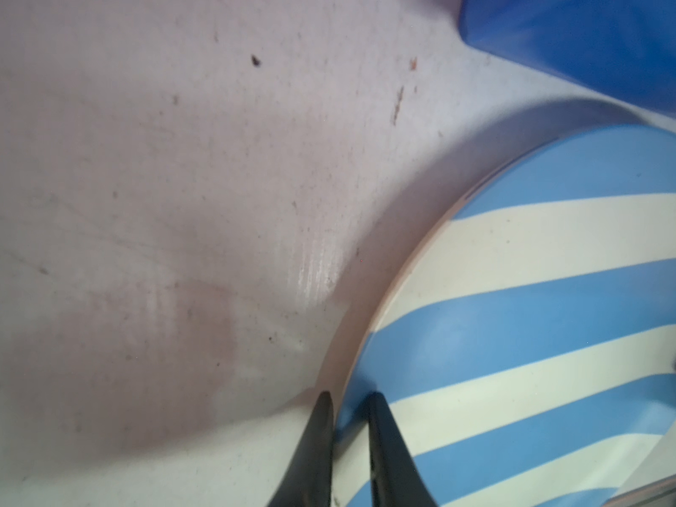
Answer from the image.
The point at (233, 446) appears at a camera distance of 4.0 in.
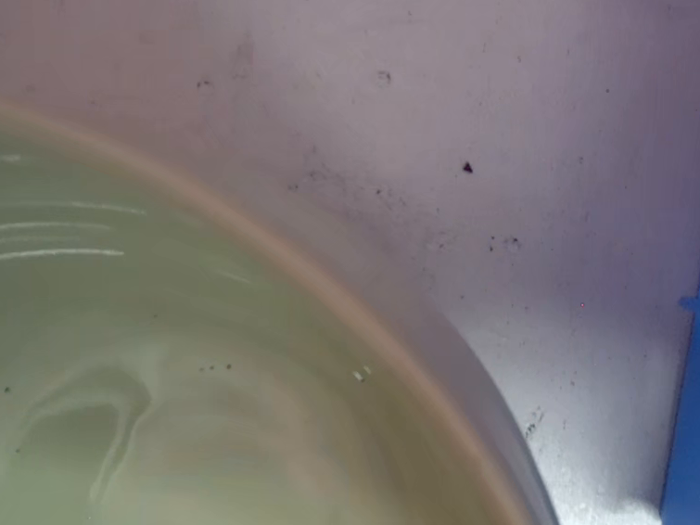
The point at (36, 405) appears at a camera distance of 5.5 in.
